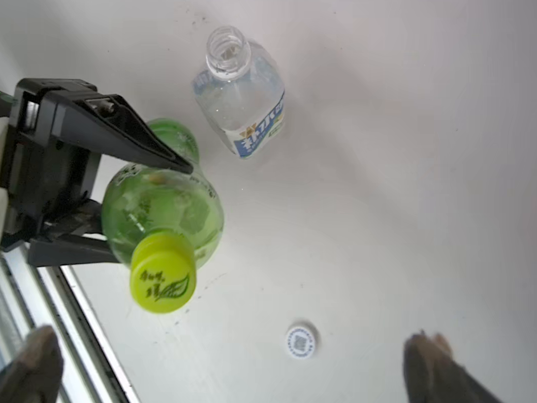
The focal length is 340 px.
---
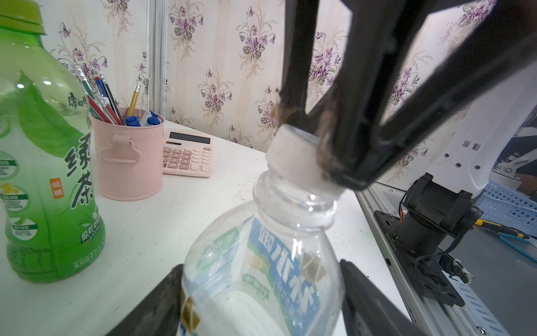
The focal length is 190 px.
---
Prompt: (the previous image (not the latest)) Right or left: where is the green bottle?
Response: Left.

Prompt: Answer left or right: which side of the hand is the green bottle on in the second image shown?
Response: Left.

